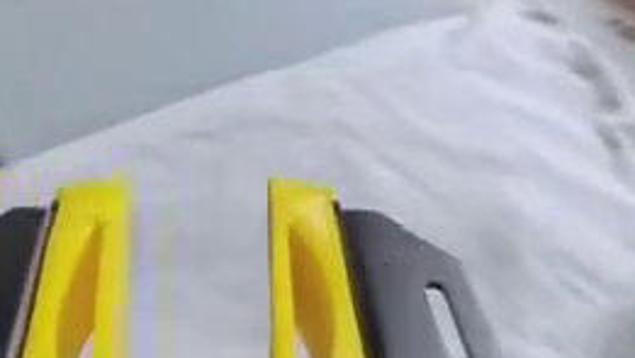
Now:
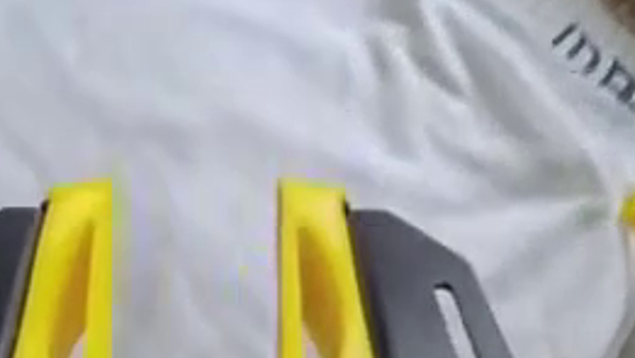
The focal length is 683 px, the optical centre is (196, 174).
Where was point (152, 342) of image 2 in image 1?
[507, 291]
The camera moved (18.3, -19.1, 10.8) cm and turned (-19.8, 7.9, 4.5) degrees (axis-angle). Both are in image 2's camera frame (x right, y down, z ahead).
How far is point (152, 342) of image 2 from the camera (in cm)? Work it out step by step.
Same point in image 1: (507, 291)
Lens distortion: too large to triangulate
Depth by eye ~ 37.8 cm
